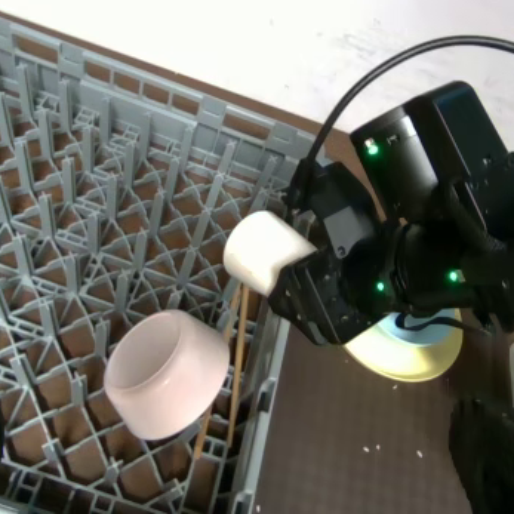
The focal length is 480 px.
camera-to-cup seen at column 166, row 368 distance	395 mm
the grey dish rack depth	563 mm
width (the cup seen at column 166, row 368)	107 mm
